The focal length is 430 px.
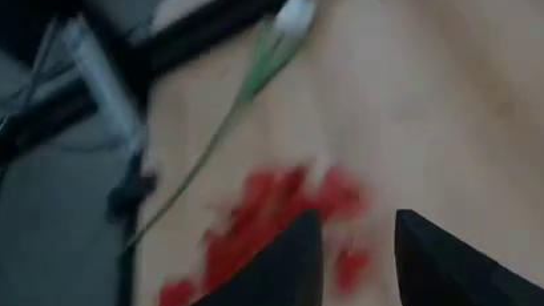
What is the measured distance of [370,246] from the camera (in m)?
0.29

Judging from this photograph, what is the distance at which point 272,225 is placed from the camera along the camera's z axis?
12.22 inches

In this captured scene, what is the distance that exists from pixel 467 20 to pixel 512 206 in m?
0.18

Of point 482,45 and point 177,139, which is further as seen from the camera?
point 177,139

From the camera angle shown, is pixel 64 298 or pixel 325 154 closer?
pixel 325 154

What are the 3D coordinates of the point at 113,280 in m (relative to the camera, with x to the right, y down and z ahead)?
(-0.139, 0.113, 0.401)

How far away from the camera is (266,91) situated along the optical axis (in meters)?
0.44

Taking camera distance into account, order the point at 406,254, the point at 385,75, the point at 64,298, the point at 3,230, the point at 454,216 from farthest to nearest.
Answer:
the point at 3,230, the point at 64,298, the point at 385,75, the point at 454,216, the point at 406,254

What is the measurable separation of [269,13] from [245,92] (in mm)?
118

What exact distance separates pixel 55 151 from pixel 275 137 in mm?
336

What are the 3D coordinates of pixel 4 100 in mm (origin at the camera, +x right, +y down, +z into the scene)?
(-360, -71, 629)

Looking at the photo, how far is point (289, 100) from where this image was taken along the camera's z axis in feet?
1.37

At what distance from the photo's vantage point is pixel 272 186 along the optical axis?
0.34m

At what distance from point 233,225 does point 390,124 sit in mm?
146

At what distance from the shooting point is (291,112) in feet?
1.33

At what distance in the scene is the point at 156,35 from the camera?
57.3cm

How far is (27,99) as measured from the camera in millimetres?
624

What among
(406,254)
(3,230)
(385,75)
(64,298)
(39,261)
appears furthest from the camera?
(3,230)

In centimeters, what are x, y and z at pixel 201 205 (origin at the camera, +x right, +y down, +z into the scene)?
(-6.2, 4.7, 39.8)

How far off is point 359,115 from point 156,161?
22.4 cm

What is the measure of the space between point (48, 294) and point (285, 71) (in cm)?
31.4

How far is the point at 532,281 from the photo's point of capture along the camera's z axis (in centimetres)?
23.1

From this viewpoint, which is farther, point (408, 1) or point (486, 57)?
point (408, 1)
